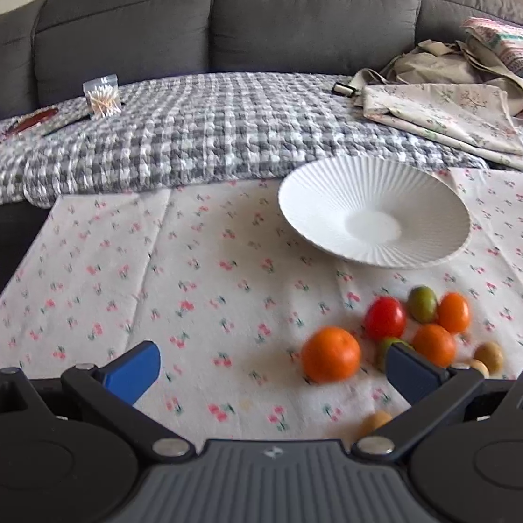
If the large round orange at pixel (330,354) were spun around to face directly toward the orange oval tomato-like fruit at pixel (452,308), which side of the picture would it be facing, left or right?
[a] right [b] left
Answer: a
Say someone nudges the shiny red tomato at pixel (385,316) straight away from the middle of the picture. Would it slide left or right?
[a] right [b] left
Answer: a
Does nudging the orange oval tomato-like fruit at pixel (452,308) on its left side, as the camera sees it, move it farther or closer, relative to the large round orange at pixel (330,354)?
[a] closer [b] farther
Answer: b
